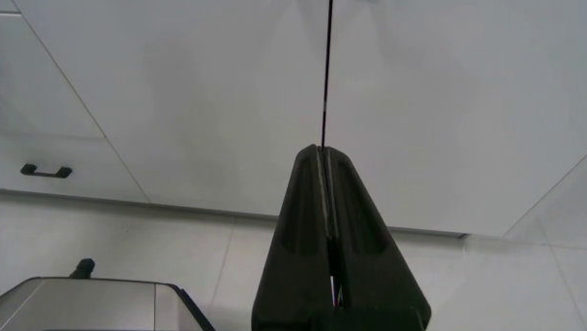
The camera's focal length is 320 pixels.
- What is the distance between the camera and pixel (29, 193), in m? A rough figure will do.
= 0.90
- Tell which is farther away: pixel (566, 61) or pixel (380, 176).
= pixel (380, 176)
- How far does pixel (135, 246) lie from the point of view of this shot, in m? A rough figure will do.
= 0.80
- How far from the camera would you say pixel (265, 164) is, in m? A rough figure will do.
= 0.62
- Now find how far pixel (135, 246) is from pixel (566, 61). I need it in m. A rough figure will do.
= 0.91
